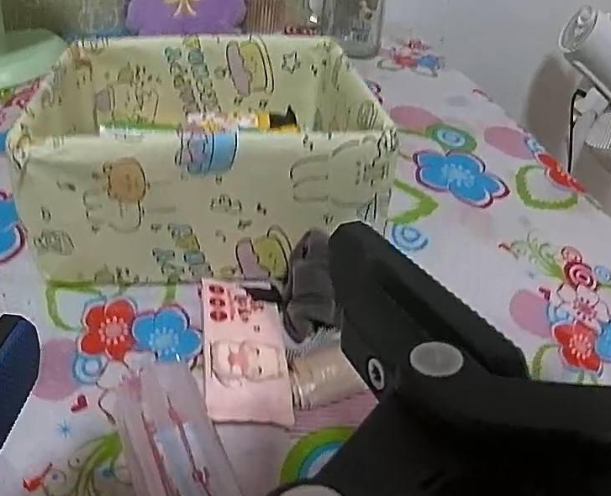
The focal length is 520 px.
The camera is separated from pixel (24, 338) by 10.1 cm.
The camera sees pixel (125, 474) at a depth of 20.0 cm.
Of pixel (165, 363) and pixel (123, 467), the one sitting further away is pixel (165, 363).
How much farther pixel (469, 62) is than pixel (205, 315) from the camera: 54.4 cm.
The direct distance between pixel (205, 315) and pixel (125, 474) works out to 8.8 cm.
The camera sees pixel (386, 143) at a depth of 24.7 cm.
